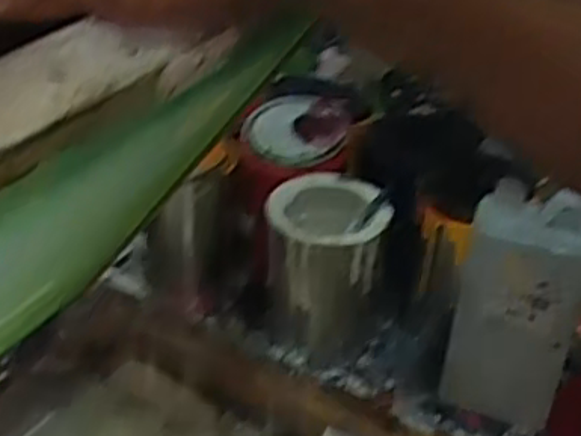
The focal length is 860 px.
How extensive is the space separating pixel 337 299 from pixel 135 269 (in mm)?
214

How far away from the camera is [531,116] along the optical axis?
0.80m

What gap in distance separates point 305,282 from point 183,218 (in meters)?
0.14

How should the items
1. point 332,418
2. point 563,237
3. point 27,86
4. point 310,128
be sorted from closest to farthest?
1. point 27,86
2. point 563,237
3. point 332,418
4. point 310,128

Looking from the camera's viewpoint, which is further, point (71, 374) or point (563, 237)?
point (71, 374)

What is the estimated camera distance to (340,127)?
87.4 cm

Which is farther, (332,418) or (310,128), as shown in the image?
(310,128)

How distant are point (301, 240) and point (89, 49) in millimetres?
443

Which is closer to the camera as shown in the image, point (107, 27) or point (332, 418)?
point (107, 27)

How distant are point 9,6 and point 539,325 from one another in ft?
1.69

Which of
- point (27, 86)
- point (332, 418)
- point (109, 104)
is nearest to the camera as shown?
point (27, 86)

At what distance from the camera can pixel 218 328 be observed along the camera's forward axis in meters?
0.82

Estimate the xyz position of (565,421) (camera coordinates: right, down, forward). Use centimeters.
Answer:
(23.0, 17.1, 73.9)

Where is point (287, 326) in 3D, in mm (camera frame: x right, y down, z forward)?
(-3, 100, 797)

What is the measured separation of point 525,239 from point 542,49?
0.21 metres

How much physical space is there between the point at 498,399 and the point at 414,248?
16.5cm

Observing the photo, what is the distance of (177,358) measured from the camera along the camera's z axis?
2.599 ft

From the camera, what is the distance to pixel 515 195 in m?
0.70

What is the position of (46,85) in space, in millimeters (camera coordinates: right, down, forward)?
(-83, -45, 291)

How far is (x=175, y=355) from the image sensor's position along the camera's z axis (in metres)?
0.79

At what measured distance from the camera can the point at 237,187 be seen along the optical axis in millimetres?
827

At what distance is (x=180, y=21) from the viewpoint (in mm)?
335

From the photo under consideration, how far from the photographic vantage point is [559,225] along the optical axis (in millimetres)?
676
